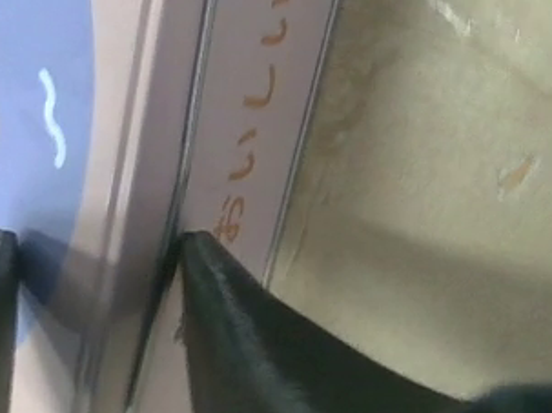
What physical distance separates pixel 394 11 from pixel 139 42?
68 mm

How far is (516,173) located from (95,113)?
8.4 cm

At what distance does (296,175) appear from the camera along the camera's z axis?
0.182m

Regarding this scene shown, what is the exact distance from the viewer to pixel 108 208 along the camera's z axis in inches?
5.15

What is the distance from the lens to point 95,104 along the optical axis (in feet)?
0.423

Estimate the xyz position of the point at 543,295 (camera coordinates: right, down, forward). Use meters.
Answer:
(0.050, 0.017, 0.166)

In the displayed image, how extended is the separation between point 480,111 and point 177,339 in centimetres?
7.5

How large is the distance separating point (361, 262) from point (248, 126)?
4.4cm

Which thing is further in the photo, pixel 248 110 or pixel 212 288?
pixel 248 110

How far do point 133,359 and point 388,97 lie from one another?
0.077 meters

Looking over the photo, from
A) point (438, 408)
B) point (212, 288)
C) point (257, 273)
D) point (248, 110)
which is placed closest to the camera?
point (438, 408)

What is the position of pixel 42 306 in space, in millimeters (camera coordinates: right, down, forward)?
(-42, 18, 140)

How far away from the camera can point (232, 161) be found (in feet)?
0.503

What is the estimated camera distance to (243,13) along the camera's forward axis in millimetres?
141

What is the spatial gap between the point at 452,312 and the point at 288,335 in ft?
0.278

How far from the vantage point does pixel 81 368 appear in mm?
138

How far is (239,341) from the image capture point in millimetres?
95

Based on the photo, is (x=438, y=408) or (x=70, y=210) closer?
(x=438, y=408)

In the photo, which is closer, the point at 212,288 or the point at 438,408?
the point at 438,408

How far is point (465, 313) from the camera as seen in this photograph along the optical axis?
0.173 meters

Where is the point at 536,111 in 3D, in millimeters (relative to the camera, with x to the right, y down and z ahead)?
(48, -18, 163)

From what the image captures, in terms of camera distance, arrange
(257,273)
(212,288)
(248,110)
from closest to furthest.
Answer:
(212,288)
(248,110)
(257,273)

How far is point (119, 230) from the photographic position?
131 millimetres
